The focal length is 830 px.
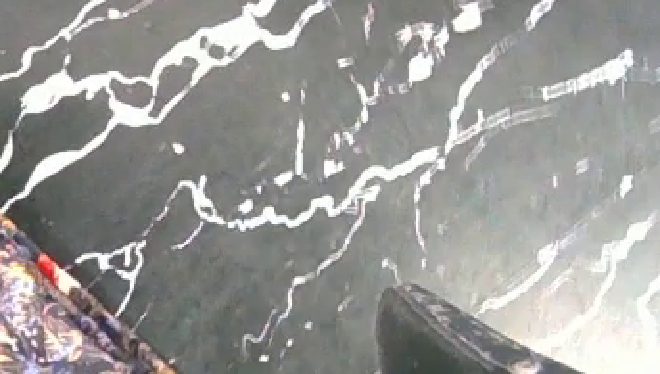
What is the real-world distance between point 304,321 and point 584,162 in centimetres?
9.3

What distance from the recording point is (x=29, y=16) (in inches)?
11.91

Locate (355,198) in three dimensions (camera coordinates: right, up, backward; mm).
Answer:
(7, -4, -262)

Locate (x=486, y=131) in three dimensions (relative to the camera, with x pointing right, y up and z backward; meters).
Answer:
(0.045, 0.017, -0.262)

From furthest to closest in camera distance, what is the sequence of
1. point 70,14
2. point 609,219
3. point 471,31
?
1. point 70,14
2. point 471,31
3. point 609,219

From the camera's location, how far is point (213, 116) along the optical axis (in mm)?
278

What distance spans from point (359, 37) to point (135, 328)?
11.9 cm

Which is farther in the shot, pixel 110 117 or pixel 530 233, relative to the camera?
pixel 110 117

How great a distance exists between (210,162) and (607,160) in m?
0.119

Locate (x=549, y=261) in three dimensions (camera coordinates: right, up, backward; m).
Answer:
(0.060, -0.021, -0.248)

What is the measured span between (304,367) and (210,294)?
3.7 centimetres

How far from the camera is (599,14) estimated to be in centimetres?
26.7

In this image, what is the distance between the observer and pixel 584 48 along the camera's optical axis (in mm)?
265

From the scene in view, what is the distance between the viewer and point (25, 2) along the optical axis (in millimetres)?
304

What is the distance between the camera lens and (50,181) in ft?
0.921

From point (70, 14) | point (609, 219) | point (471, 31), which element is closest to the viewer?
point (609, 219)

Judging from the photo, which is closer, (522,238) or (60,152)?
(522,238)

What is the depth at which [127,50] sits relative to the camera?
291 mm

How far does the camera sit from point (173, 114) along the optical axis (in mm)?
280

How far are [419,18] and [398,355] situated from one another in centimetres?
15.8

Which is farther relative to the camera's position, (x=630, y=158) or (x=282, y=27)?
(x=282, y=27)

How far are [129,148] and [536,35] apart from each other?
0.442ft

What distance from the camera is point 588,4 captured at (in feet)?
0.881
